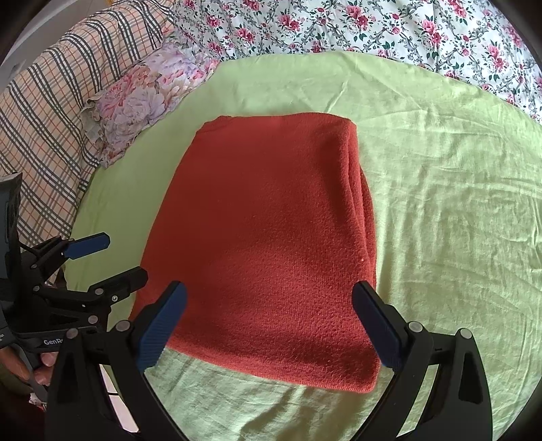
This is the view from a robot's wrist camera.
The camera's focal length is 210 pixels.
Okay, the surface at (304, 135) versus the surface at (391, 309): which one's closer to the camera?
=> The surface at (391, 309).
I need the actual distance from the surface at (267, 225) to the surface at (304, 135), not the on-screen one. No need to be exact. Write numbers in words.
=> One hundred nineteen millimetres.
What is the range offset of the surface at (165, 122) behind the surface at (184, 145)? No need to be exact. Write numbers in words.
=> Ninety-three millimetres.
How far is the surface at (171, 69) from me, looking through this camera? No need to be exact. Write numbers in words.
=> Four hundred twenty-six millimetres.
